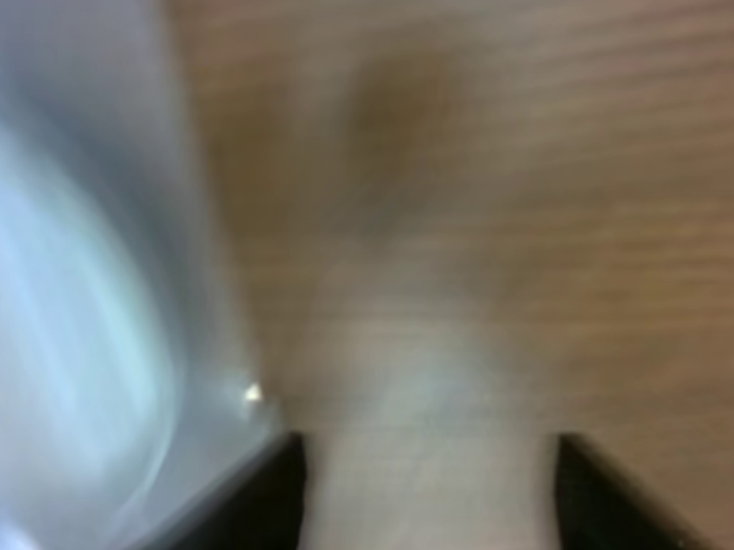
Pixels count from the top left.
<question>Need the closer of the point at (160, 356) and the point at (104, 87) to the camera.</question>
<answer>the point at (104, 87)</answer>
<question>Need the closer of the point at (349, 312) and the point at (559, 43) to the camera.</question>
<answer>the point at (559, 43)</answer>
<question>Estimate the true distance between the point at (160, 356) and the point at (104, 87). No need to be exact. Write numbers in words.</question>
<answer>nine centimetres</answer>
<question>How far from the camera would you say the point at (389, 315) is? No need to be exact. Write numbers in words.</question>
<answer>twenty-one centimetres</answer>
<question>Distance, the point at (559, 43) to the point at (695, 356)? No need to be exact. Write numbers in words.</question>
<answer>thirteen centimetres</answer>
